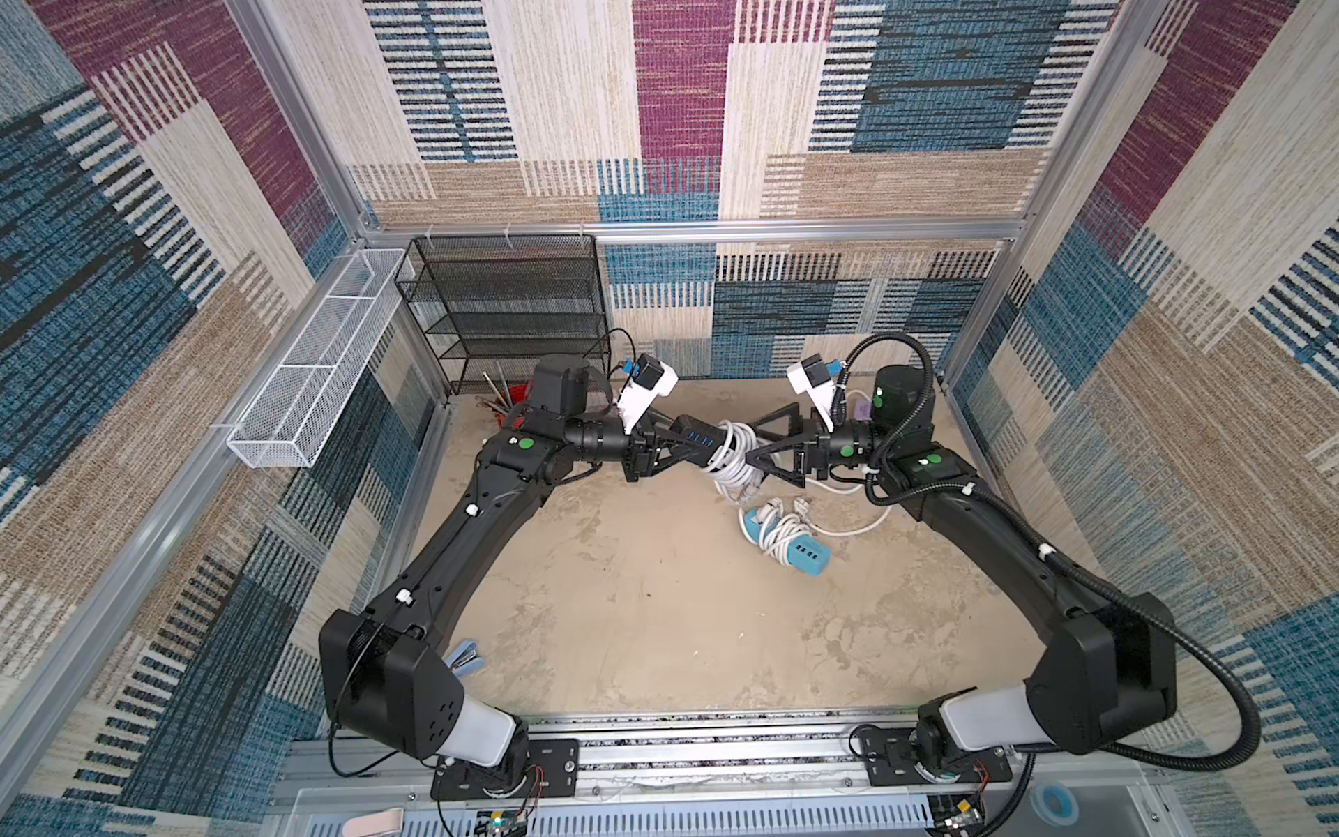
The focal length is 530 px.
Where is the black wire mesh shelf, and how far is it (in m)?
(478, 300), 1.102 m
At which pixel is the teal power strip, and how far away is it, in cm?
(807, 555), 88.9 cm
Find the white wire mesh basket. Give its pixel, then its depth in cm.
(293, 418), 72.0 cm
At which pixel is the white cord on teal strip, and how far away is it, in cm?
(769, 527), 91.5 cm
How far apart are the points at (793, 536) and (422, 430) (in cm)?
85.5
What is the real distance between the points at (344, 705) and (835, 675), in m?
0.678
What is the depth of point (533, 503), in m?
0.547
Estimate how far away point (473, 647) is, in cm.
84.7
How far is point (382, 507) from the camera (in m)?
1.025
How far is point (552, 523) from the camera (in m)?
1.008
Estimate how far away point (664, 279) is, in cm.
106.6
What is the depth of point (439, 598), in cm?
44.7
